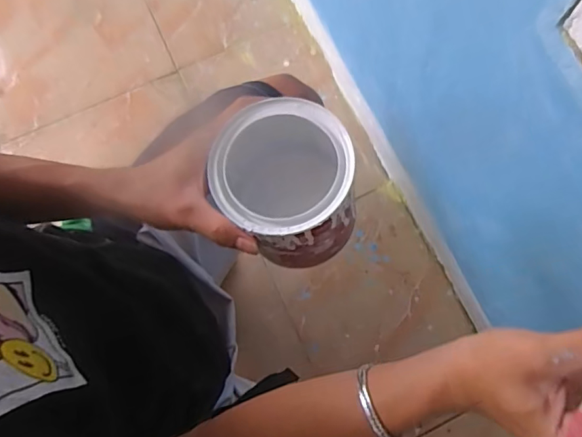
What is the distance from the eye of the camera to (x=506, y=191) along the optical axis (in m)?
0.51

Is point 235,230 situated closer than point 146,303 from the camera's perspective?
Yes

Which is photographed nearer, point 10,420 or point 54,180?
point 10,420

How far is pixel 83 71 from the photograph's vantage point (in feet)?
3.41

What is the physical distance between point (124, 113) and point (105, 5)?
27.1cm

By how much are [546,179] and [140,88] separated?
0.83m

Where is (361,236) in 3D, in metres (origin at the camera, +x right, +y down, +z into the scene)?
(0.131, 0.032, 0.884)

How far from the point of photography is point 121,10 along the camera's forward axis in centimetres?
107.1

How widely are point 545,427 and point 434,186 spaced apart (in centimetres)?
48.5

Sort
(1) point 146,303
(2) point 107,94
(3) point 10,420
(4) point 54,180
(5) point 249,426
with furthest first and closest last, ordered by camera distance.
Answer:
(2) point 107,94
(1) point 146,303
(4) point 54,180
(5) point 249,426
(3) point 10,420

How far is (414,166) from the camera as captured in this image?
0.76 metres

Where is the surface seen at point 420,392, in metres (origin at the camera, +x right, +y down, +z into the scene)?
(0.090, 0.119, 0.331)

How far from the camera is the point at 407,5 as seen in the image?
0.54m

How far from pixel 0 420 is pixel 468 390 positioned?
26.5 centimetres

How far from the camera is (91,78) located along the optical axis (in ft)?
3.39

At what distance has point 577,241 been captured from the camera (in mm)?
424

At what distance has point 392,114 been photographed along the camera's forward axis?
0.73m

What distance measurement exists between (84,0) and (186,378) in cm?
94.7

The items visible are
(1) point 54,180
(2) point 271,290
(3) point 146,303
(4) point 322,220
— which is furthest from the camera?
(2) point 271,290

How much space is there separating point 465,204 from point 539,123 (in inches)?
9.31

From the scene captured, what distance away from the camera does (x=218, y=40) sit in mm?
1026

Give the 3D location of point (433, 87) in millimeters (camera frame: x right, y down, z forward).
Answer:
(170, -156, 561)
